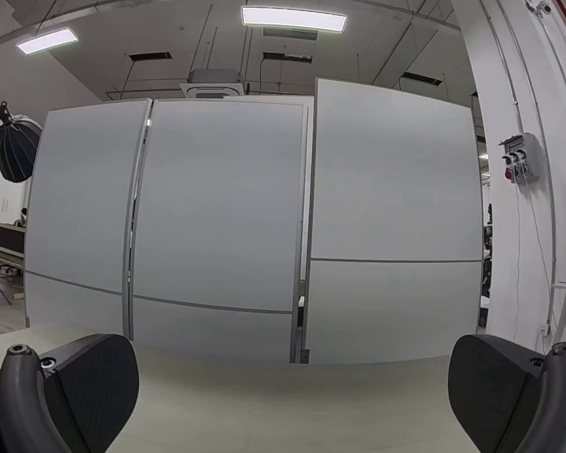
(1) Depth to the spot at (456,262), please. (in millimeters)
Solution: 1544 millimeters
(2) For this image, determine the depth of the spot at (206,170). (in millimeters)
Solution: 1599 millimeters
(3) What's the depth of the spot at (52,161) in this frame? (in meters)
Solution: 1.590 meters
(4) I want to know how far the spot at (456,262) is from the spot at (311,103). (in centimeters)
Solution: 138.5 centimeters
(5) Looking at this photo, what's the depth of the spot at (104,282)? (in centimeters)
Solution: 153.3 centimeters
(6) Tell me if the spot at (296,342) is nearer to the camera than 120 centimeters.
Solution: No
